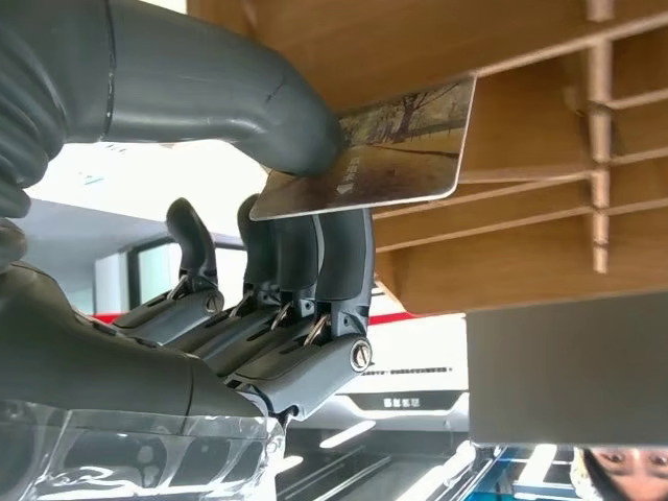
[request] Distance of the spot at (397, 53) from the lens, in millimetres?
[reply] 134 mm
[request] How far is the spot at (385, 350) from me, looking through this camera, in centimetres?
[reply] 746.1 cm
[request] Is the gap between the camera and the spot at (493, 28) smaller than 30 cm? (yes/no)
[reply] Yes
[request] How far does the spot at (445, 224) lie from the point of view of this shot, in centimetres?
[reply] 19.2 cm
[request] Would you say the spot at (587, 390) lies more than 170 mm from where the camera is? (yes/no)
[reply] Yes
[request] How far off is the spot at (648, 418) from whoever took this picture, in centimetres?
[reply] 25.8 cm
